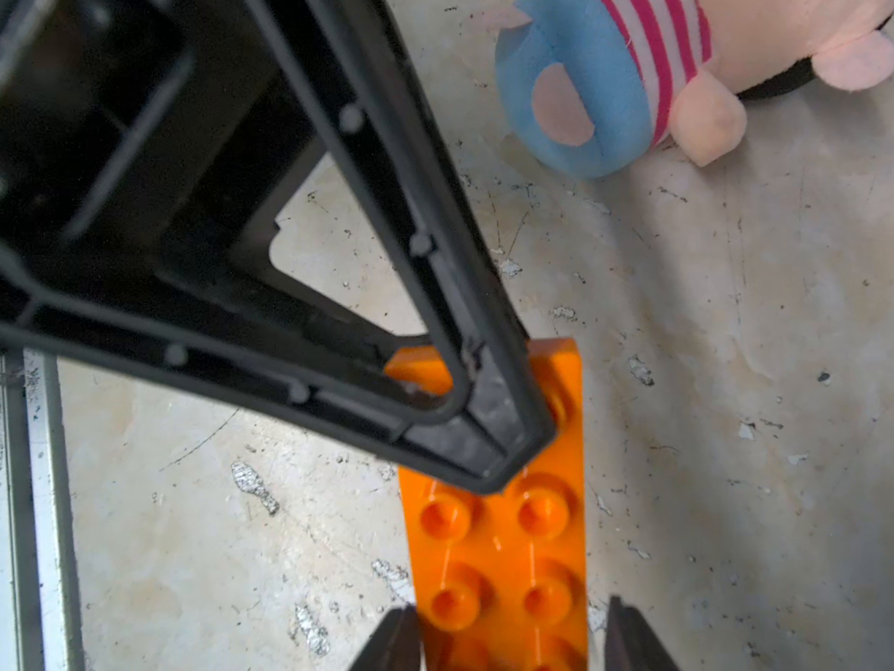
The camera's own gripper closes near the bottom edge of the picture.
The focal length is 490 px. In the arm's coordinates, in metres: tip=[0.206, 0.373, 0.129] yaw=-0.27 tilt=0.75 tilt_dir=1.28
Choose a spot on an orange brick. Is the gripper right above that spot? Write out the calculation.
Orange brick: pixel (501, 558)
Spot straight below the gripper: (496, 637)
Error right in the image ≈ 0.000 m
Error up in the image ≈ 0.015 m
Image right, in the arm's axes = (cos(yaw), sin(yaw)) = (cos(-0.27), sin(-0.27)) = (0.964, -0.267)
Image up, in the arm's axes = (-sin(yaw), cos(yaw)) = (0.267, 0.964)
Move = error right × image right + error up × image up = 0.000 × (0.964, -0.267) + 0.015 × (0.267, 0.964) = (0.004, 0.014) m
New position = tip + move = (0.206, 0.373) + (0.004, 0.014) = (0.210, 0.387) m
Distance to move = √(0.004² + 0.014²) = 0.015 m
Lined up (within 0.02 m)? 0.015 < 0.02, so yes
